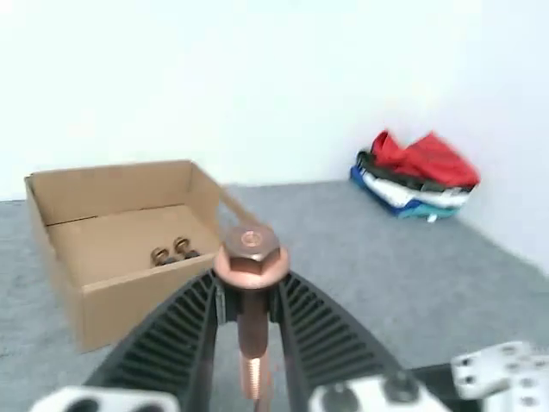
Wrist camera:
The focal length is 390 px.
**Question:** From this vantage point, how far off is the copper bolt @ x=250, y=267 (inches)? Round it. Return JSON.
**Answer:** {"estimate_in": 5}

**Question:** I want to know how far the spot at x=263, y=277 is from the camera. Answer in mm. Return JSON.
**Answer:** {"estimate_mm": 118}

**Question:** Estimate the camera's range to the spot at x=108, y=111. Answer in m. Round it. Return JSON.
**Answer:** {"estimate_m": 0.47}

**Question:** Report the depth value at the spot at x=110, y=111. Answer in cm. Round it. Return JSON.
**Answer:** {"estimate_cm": 47}

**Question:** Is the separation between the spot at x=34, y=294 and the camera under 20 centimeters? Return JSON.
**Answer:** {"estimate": false}

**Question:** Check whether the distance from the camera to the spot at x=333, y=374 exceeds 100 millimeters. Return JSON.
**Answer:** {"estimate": false}

